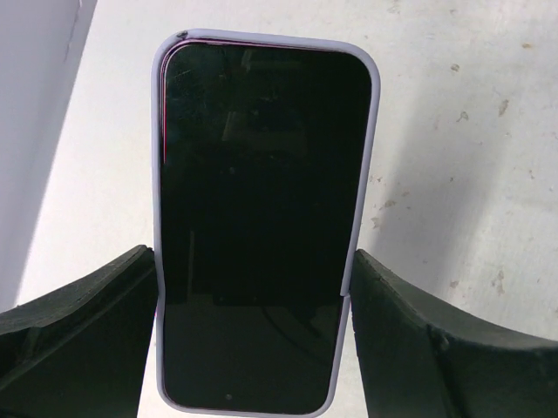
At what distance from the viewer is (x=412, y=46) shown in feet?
0.956

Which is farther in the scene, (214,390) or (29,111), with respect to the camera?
(29,111)

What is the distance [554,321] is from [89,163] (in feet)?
1.681

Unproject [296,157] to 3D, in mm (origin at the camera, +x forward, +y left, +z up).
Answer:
(126, -6, 17)

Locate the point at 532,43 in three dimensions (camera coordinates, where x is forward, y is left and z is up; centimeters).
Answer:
(25.1, -16.5, 10.9)

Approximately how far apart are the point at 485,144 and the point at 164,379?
0.242m

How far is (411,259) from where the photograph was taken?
0.895 feet

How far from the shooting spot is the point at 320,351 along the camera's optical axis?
14.8 centimetres

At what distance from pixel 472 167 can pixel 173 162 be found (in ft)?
0.705

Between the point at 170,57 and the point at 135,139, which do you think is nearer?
the point at 170,57

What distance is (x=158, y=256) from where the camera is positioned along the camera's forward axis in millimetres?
134

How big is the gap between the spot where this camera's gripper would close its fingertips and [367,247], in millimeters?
161

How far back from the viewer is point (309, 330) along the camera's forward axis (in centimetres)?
14.5

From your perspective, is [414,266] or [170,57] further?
[414,266]

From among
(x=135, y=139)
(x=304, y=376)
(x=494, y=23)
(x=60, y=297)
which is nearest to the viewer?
(x=60, y=297)

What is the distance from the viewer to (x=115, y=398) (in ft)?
0.333

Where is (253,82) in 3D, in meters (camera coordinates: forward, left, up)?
(0.119, 0.008, 0.040)

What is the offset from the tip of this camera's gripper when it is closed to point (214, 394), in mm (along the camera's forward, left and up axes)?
(3, 16, -58)

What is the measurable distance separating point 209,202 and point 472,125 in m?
0.214

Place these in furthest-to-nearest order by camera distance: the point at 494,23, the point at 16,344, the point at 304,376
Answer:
the point at 494,23 → the point at 304,376 → the point at 16,344

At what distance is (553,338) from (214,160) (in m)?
0.237

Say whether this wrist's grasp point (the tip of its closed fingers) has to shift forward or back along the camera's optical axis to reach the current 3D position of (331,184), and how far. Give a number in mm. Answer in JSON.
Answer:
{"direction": "back", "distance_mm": 20}

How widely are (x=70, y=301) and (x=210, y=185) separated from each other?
0.056m

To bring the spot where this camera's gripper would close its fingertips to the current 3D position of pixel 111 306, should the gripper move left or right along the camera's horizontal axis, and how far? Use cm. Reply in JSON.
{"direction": "left", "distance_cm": 3.5}

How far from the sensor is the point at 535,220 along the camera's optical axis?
0.781 feet

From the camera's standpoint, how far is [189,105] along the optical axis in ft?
0.396

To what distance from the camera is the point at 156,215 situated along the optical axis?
130 millimetres
